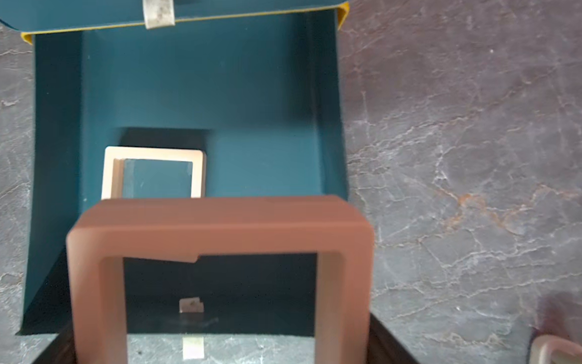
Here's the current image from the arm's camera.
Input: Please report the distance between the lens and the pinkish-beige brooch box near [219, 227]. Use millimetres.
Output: 73 mm
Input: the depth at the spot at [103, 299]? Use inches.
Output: 2.8 in
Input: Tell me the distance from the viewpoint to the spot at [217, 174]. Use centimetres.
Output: 24.1 cm
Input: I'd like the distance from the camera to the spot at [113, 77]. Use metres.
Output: 0.232 m
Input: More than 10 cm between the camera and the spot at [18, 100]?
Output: yes
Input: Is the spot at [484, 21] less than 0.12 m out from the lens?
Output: no
